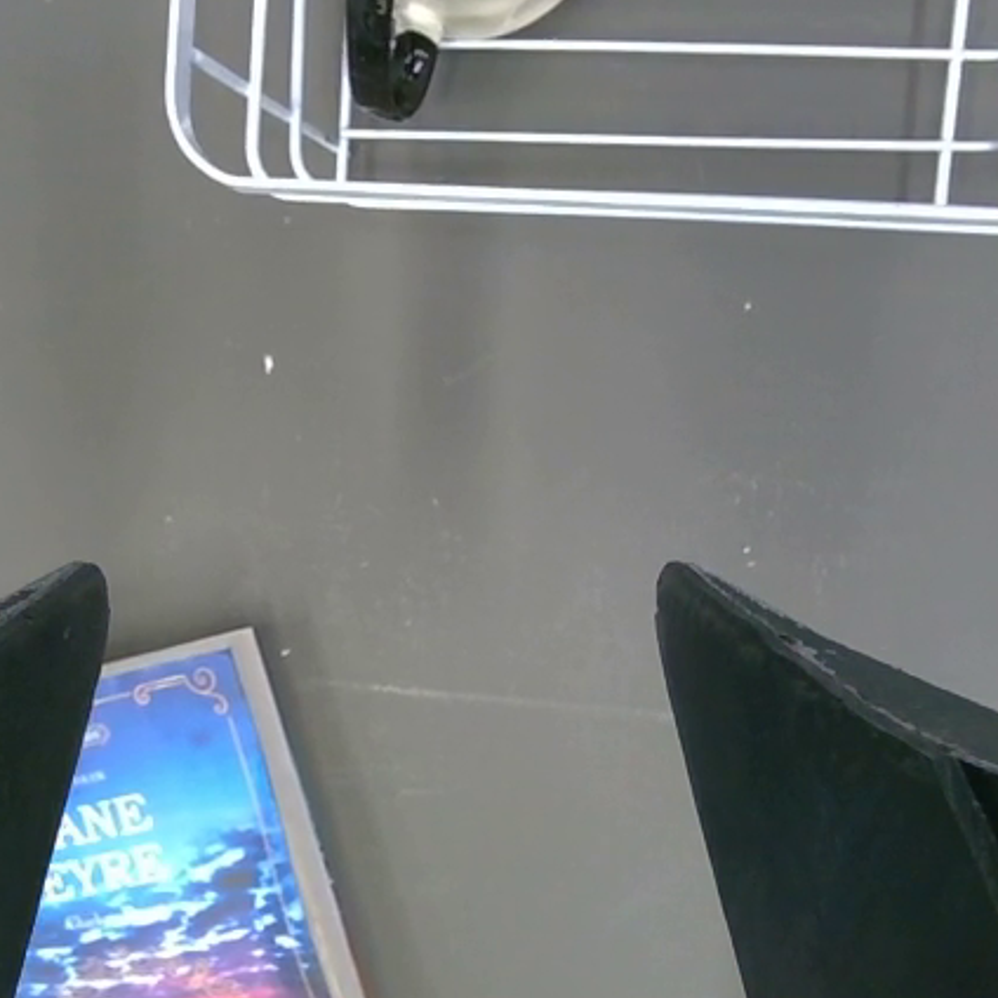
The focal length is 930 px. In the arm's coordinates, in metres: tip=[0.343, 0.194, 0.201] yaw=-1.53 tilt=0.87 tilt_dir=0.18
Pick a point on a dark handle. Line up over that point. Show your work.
Dark handle: pixel (394, 62)
Where the gripper would land: (466, 507)
Error right in the picture ≈ -0.019 m
Error up in the picture ≈ 0.137 m
Picture right, in the arm's axes = (cos(yaw), sin(yaw)) = (cos(-1.53), sin(-1.53)) = (0.041, -0.999)
Picture up, in the arm's axes = (-sin(yaw), cos(yaw)) = (0.999, 0.041)
Move = error right × picture right + error up × picture up = -0.019 × (0.041, -0.999) + 0.137 × (0.999, 0.041) = (0.136, 0.025) m
Goal = tip + move = (0.343, 0.194) + (0.136, 0.025) = (0.479, 0.219) m
Distance to move = √(0.136² + 0.025²) = 0.138 m
Lined up to begin with (within 0.02 m)? 0.138 ≥ 0.02, so no
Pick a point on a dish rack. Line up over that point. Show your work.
Dish rack: pixel (912, 114)
Where the gripper would land: (466, 507)
Error right in the picture ≈ 0.144 m
Error up in the picture ≈ 0.131 m
Picture right, in the arm's axes = (cos(yaw), sin(yaw)) = (cos(-1.53), sin(-1.53)) = (0.041, -0.999)
Picture up, in the arm's axes = (-sin(yaw), cos(yaw)) = (0.999, 0.041)
Move = error right × picture right + error up × picture up = 0.144 × (0.041, -0.999) + 0.131 × (0.999, 0.041) = (0.137, -0.138) m
Goal = tip + move = (0.343, 0.194) + (0.137, -0.138) = (0.480, 0.056) m
Distance to move = √(0.137² + (-0.138)²) = 0.194 m
Lined up to begin with (within 0.02 m)? 0.194 ≥ 0.02, so no
